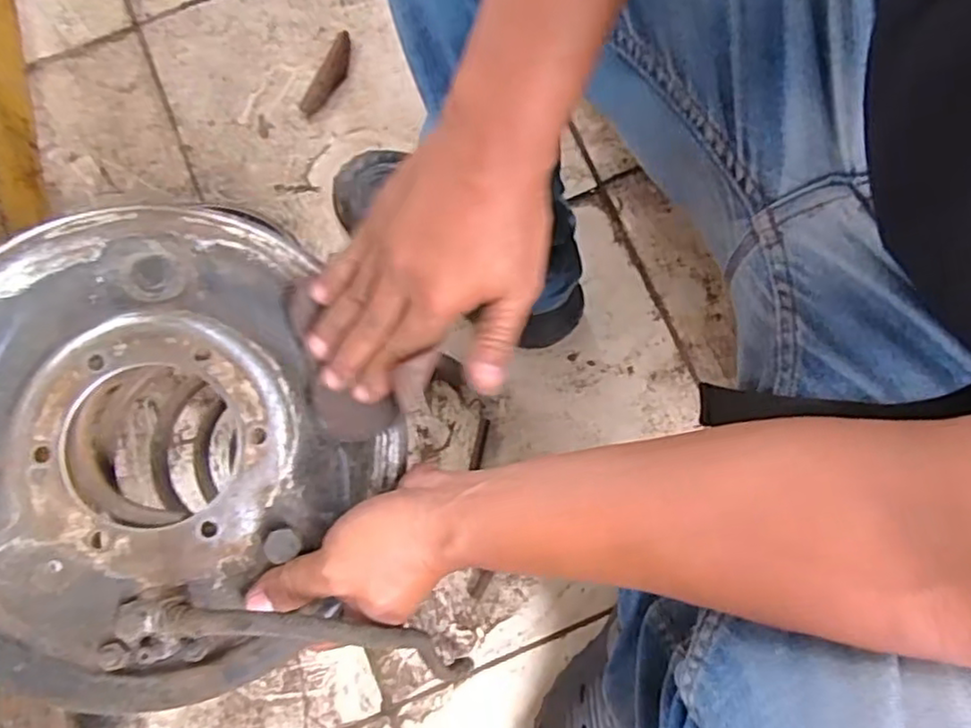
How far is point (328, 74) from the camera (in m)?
0.766
